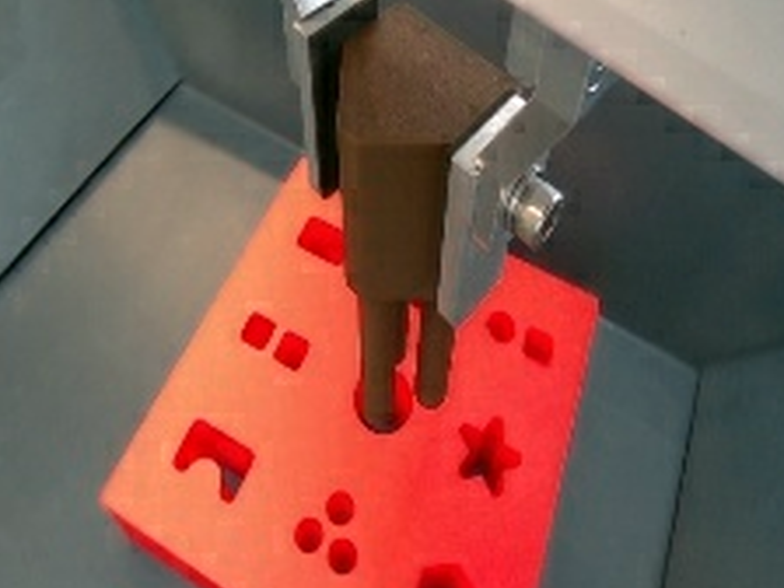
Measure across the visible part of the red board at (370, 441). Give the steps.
Real size ~ 22.7 cm
Opposite edges: (195, 339), (546, 544)
Size in pixels = sqrt((546 - 195)**2 + (544 - 339)**2) = 406 px
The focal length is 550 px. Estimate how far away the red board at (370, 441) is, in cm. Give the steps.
Distance = focal length * real size / size in pixels = 550 * 22.7 / 406 = 30.8 cm
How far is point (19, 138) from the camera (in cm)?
42.8
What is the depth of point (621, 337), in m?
0.417
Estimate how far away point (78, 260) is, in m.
0.428
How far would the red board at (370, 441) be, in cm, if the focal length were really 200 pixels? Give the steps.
Distance = focal length * real size / size in pixels = 200 * 22.7 / 406 = 11.2 cm
